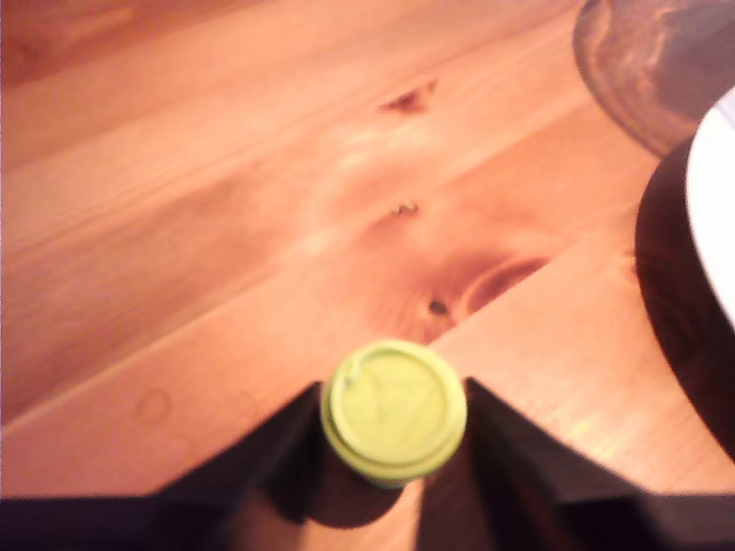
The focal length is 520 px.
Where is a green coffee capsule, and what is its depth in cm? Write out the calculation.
Location: (394, 409)
Endpoints: (339, 364), (448, 457)
Size in pixels = √((448 - 339)² + (457 - 364)²) = 143 px
True size ≈ 2.9 cm
Depth = focal length · true size / size in pixels = 520 · 2.9 / 143 = 10.5 cm
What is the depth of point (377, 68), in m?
0.22
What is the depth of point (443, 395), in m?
0.11
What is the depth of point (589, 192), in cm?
18.6
